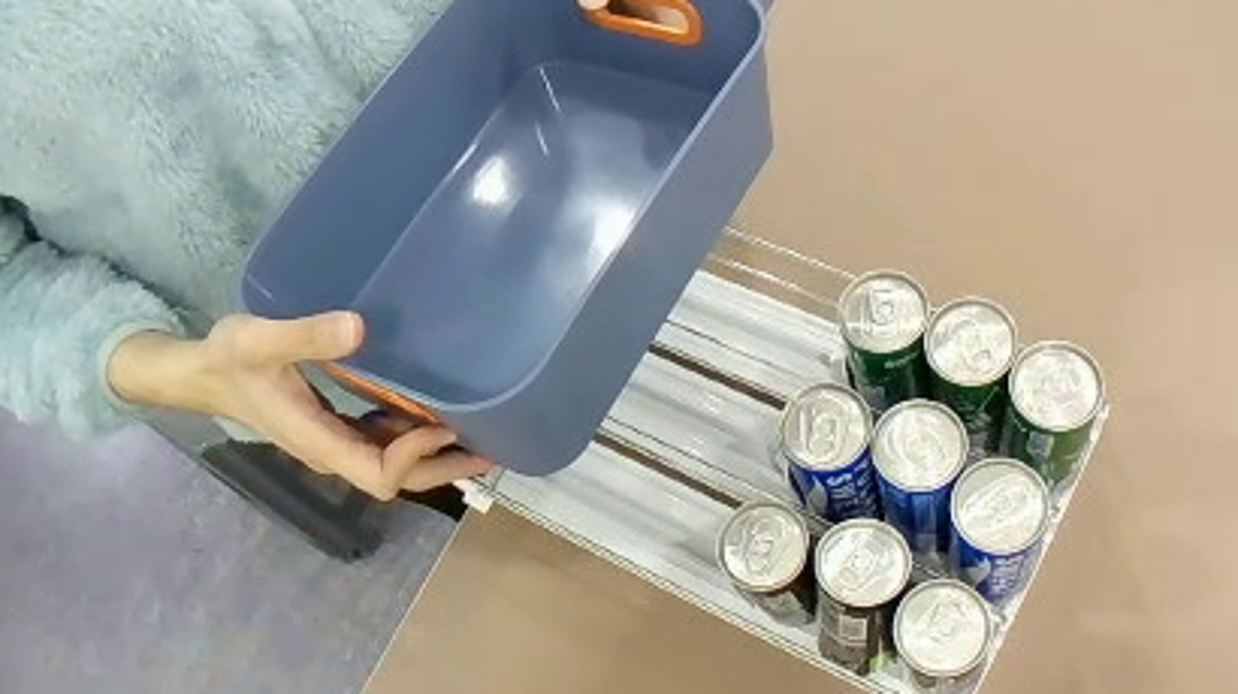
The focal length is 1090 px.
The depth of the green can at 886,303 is 21.4 inches.
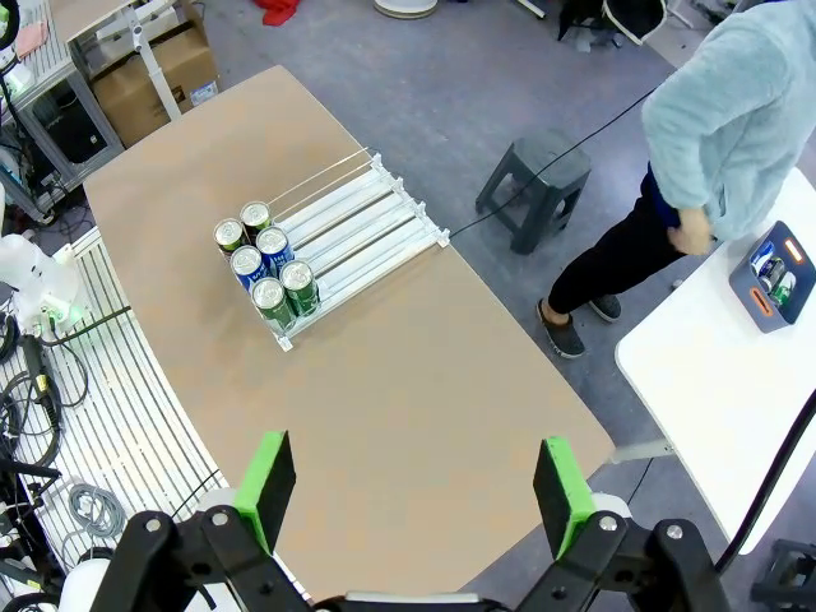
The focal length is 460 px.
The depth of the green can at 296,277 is 27.5 inches.
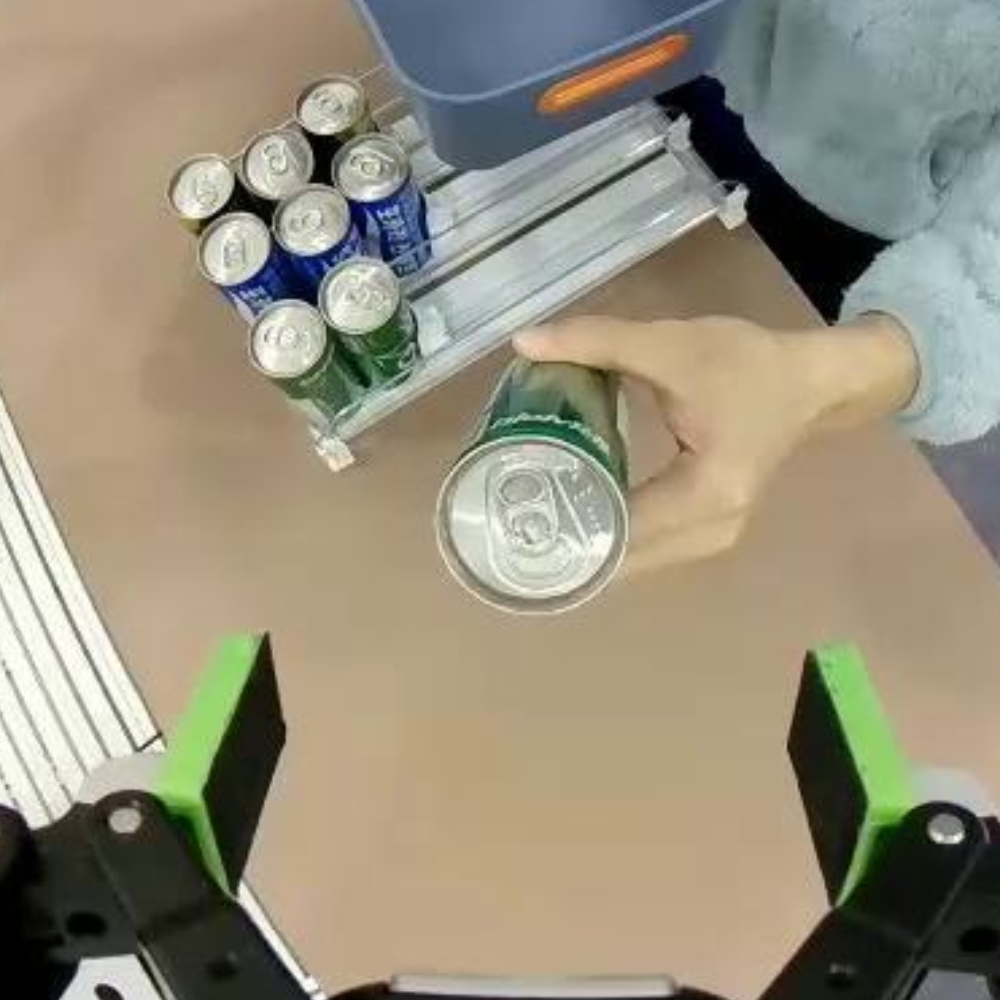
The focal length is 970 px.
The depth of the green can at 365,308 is 23.6 inches.
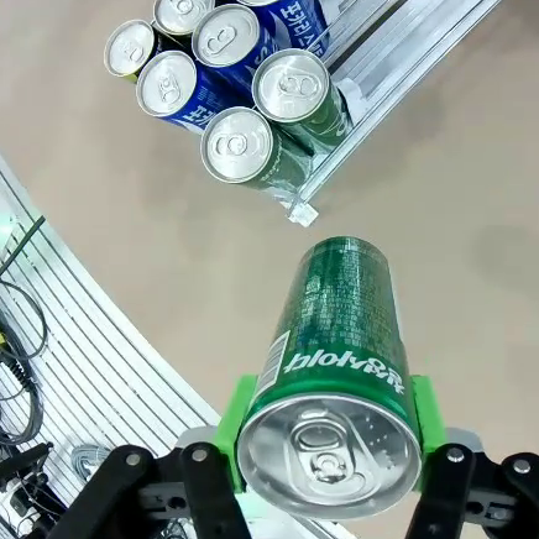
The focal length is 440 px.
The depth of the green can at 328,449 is 4.2 inches.
